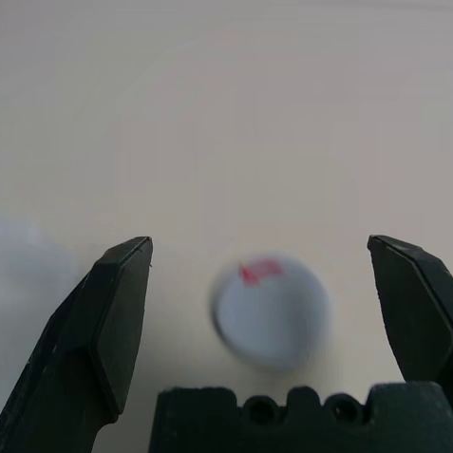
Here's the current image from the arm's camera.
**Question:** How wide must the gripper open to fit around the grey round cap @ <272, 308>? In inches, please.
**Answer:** 2.0 inches.

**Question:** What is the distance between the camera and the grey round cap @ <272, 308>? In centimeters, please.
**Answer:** 16.6 centimeters.

